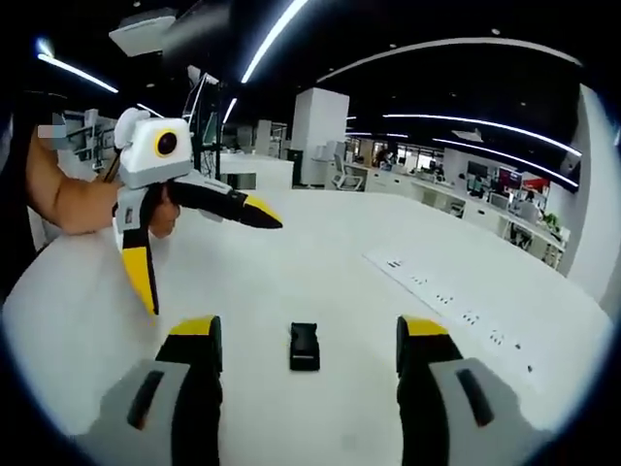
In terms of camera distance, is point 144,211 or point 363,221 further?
point 363,221

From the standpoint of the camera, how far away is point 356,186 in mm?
3102

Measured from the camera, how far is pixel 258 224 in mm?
223

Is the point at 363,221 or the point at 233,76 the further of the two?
the point at 233,76

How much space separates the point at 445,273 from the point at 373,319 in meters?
0.165

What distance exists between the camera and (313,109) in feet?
13.577

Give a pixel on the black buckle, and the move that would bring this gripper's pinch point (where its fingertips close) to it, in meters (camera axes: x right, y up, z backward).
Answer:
(304, 346), offset (-0.015, -0.024, -0.001)

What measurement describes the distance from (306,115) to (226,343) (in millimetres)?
5071

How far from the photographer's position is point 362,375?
0.370 ft

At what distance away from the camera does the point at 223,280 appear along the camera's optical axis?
0.645 ft

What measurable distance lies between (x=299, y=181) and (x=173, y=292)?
15.564 ft

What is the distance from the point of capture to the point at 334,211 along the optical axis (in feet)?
1.584

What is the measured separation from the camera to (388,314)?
0.173 metres

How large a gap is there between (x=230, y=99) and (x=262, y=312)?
6254 mm

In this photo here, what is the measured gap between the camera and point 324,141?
4504 mm

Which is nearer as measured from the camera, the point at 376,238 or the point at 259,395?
the point at 259,395

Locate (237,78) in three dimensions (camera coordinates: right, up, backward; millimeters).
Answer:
(-1712, 3666, -3630)

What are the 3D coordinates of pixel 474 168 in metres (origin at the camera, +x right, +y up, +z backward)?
(3.833, 1.499, -3.454)

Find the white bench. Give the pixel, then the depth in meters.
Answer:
(320, 262), 0.255 meters
